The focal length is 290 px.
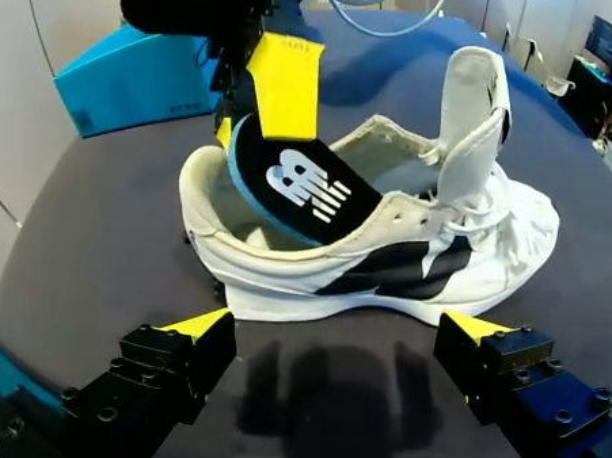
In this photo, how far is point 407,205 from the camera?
0.122 meters

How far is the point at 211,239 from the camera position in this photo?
0.150m

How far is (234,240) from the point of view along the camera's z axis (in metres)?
0.150

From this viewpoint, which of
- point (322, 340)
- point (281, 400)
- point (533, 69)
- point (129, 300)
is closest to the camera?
point (281, 400)

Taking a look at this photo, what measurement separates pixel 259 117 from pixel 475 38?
0.834 m

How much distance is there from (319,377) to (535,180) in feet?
1.052

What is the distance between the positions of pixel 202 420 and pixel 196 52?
398 millimetres

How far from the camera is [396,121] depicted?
1.110 ft

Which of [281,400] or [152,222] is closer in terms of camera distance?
[281,400]

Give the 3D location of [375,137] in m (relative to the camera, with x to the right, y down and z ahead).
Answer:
(0.040, -0.053, 0.158)

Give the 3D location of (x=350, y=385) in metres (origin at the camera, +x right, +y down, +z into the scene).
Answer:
(0.028, 0.109, 0.177)

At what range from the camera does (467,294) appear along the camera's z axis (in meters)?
0.164

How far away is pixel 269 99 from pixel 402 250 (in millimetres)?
96

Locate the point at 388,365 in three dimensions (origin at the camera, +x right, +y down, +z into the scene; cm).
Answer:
(5.6, 9.8, 18.1)

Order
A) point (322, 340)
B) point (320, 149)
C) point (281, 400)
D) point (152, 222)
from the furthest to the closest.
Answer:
point (152, 222), point (322, 340), point (281, 400), point (320, 149)

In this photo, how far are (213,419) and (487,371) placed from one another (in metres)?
0.185

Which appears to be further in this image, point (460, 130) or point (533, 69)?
point (533, 69)

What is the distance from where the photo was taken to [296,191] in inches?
4.84

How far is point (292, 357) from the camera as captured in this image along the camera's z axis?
19.2cm

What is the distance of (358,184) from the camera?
0.441 ft

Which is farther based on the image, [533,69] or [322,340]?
[533,69]

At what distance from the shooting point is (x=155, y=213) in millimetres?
282

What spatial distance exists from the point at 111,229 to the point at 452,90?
34.4cm
